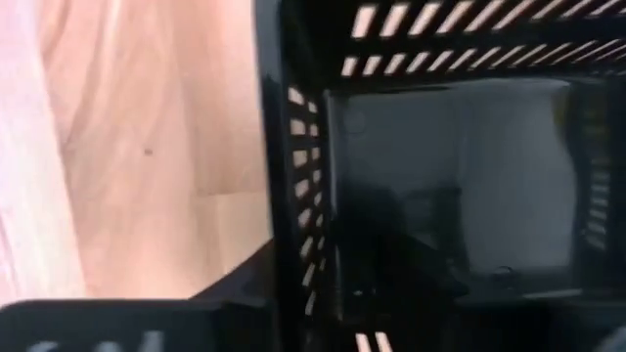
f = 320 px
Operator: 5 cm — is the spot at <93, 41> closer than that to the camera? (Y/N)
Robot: N
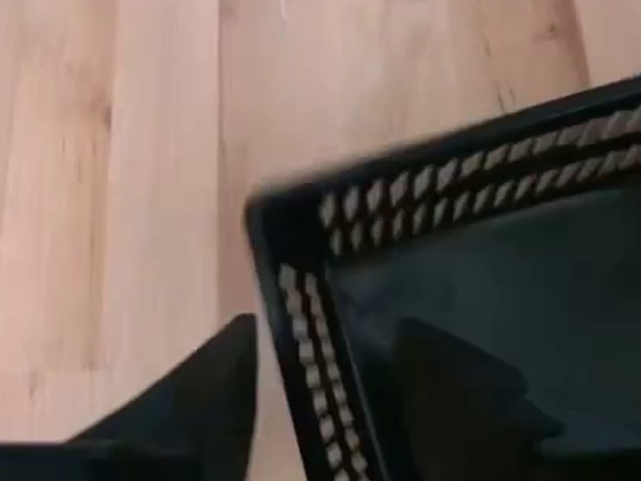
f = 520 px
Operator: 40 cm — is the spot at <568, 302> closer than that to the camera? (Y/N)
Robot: Y
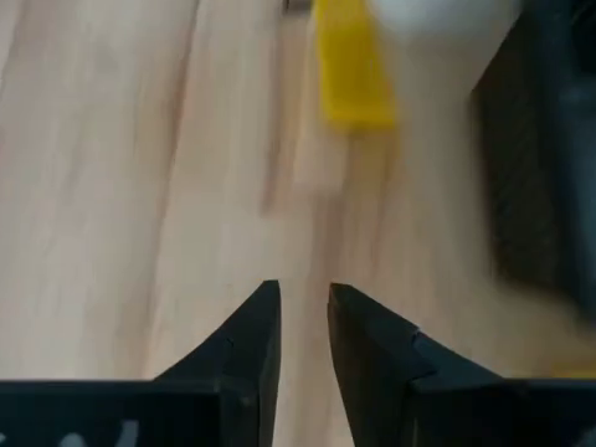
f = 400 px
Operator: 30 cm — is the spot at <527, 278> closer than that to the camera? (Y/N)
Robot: Y
